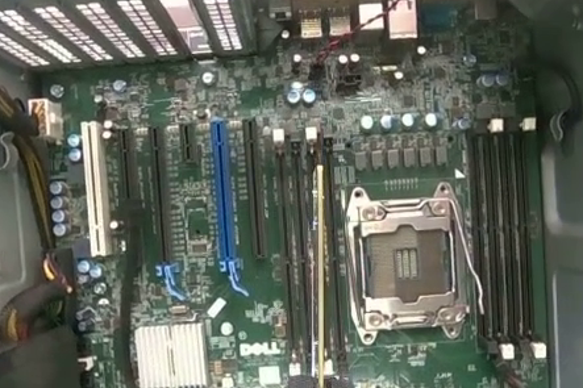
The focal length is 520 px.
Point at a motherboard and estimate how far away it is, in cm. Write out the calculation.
Location: (337, 216)
Opposite edges: (77, 256), (540, 226)
Apparent size = √((540 − 77)² + (256 − 226)²) = 464 px
Actual size ≈ 30.7 cm
Depth = focal length × actual size / apparent size = 520 × 30.7 / 464 = 34.4 cm
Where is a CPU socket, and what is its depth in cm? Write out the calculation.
Location: (402, 242)
Opposite edges: (402, 199), (411, 328)
Apparent size = √((411 − 402)² + (328 − 199)²) = 129 px
Actual size ≈ 8.4 cm
Depth = focal length × actual size / apparent size = 520 × 8.4 / 129 = 33.9 cm
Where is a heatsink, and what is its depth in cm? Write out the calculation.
Location: (171, 354)
Opposite edges: (137, 361), (205, 355)
Apparent size = √((205 − 137)² + (361 − 355)²) = 68 px
Actual size ≈ 4.5 cm
Depth = focal length × actual size / apparent size = 520 × 4.5 / 68 = 34.4 cm
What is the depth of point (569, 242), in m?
0.315
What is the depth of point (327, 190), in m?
0.341
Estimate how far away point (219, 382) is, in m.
0.348
